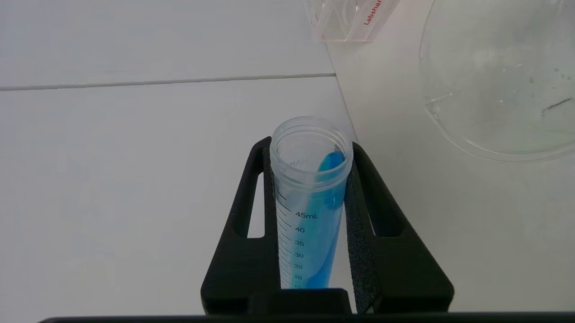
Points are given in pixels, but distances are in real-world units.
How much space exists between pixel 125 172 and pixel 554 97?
1.238 ft

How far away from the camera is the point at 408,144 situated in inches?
12.77

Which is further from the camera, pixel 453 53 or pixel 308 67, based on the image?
pixel 308 67

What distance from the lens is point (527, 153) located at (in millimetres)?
204

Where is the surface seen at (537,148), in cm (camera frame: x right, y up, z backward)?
(17.3, 0.7, -19.6)

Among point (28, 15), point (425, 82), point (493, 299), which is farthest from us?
point (28, 15)

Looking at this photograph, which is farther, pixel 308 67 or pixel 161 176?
pixel 308 67

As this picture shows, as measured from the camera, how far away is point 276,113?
39.4 cm

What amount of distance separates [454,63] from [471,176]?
99 millimetres

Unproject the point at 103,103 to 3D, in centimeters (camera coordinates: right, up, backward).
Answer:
(-22.2, 6.9, -35.3)

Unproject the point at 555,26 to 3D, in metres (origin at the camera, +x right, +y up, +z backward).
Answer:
(0.158, 0.077, -0.167)

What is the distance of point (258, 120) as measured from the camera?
38.3 centimetres

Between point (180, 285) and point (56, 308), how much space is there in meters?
0.109

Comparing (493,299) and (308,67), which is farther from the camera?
(308,67)

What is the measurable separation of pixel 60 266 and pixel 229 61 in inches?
12.28

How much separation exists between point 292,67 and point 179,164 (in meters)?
0.217

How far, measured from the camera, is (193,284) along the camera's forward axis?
0.292 meters

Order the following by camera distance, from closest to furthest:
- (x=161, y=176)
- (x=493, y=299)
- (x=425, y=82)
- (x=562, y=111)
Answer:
(x=562, y=111)
(x=493, y=299)
(x=425, y=82)
(x=161, y=176)

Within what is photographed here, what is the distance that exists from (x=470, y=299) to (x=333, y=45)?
0.367m

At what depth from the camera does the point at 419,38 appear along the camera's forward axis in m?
0.289

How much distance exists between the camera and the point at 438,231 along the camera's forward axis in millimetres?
297

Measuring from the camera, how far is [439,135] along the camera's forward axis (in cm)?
27.9

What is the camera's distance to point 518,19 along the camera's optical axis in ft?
0.614
